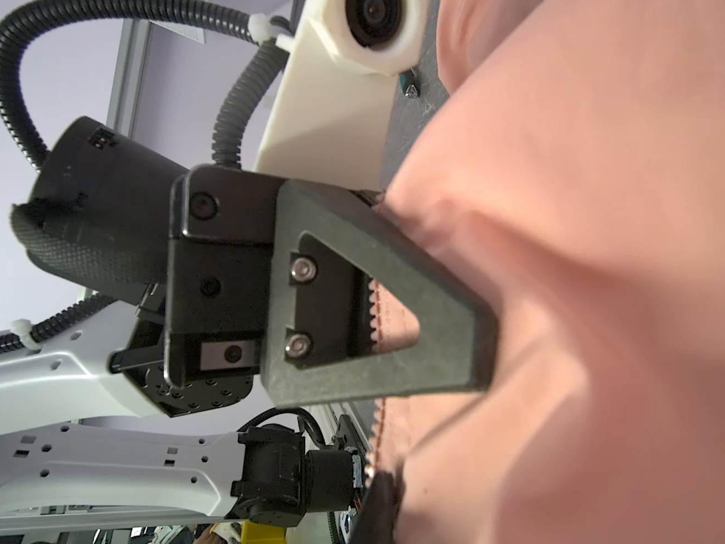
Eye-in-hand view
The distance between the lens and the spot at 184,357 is 128 mm.
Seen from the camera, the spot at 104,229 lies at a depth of 173 mm.
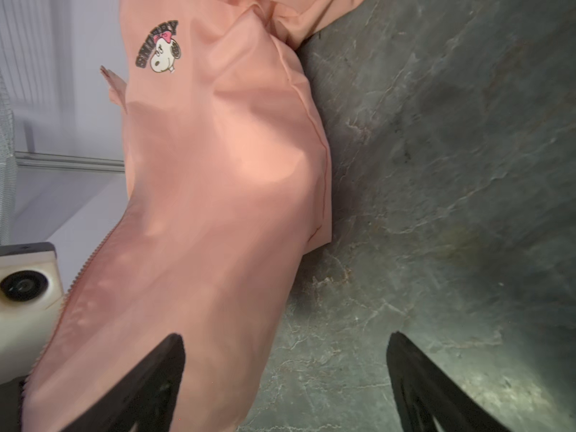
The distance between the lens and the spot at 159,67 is 249 mm.
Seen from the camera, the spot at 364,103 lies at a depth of 155 mm.
